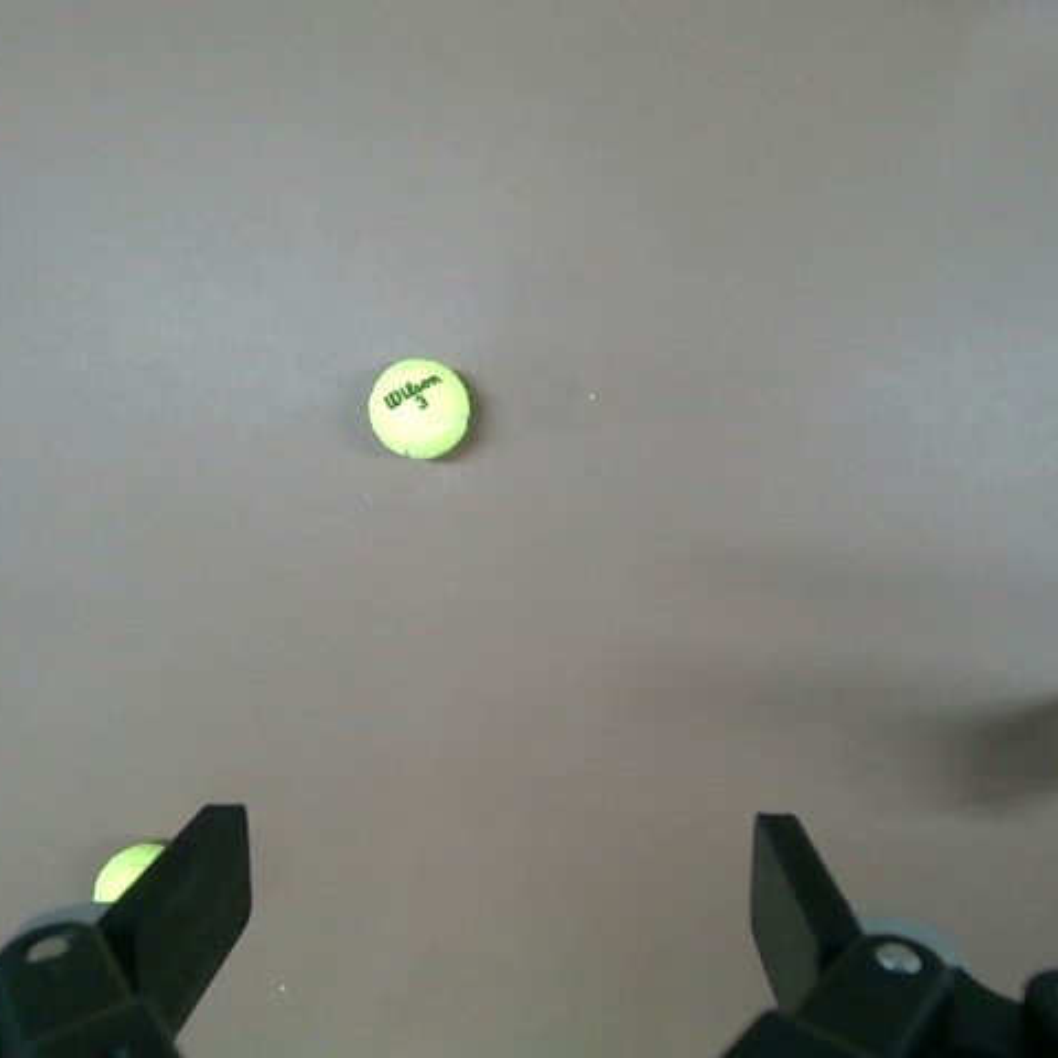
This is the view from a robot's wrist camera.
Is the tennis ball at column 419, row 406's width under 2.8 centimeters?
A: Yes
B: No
B
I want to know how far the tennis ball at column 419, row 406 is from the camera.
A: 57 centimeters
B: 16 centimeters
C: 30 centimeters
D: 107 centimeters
A
